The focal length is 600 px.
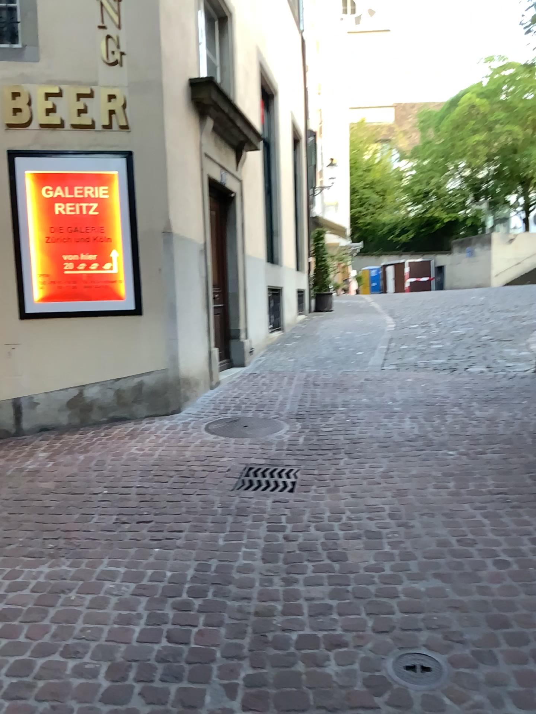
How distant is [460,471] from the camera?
375 cm

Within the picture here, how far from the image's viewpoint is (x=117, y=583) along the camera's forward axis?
254 cm

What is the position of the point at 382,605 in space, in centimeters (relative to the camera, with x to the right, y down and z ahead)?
(45, 100, 233)

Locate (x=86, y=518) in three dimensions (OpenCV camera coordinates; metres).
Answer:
(-0.98, 0.92, 3.24)

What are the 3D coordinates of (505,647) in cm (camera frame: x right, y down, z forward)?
(82, 102, 204)

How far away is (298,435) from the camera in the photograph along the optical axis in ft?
15.9

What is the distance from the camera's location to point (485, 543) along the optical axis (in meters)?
2.78

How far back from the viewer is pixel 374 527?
3047 mm

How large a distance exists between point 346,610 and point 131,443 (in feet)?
9.43

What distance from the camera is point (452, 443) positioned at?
4.31 metres

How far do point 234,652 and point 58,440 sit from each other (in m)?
3.33

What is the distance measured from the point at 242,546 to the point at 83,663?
1.02 m

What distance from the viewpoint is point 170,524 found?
10.4ft

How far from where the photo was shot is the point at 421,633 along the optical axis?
214 centimetres

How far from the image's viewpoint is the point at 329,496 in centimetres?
352

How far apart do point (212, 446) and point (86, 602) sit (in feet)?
7.67

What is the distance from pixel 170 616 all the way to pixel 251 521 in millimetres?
949
